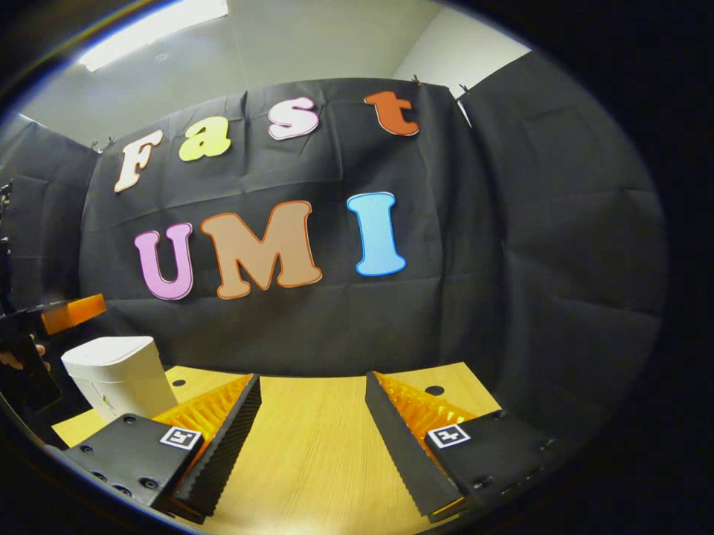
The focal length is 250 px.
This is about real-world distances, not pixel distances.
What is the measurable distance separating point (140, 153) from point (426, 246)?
4.233 ft

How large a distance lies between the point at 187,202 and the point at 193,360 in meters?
0.702

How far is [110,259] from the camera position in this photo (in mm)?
653

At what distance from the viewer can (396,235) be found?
2.482ft

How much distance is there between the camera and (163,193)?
698mm

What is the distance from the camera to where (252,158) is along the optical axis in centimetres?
74.5

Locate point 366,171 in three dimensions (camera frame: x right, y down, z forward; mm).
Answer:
(44, -361, 759)

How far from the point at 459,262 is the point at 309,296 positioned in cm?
50.1

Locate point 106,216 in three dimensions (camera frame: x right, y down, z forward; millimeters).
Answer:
(-1098, -321, 643)

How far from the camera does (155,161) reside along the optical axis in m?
0.663

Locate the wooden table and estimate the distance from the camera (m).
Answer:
[314,461], 0.337 m

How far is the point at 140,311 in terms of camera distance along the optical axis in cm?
68.2

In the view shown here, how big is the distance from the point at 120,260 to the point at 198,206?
470mm

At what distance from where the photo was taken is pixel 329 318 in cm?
74.6

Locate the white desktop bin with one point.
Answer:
(110, 374)

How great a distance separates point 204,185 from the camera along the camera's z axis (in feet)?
2.370
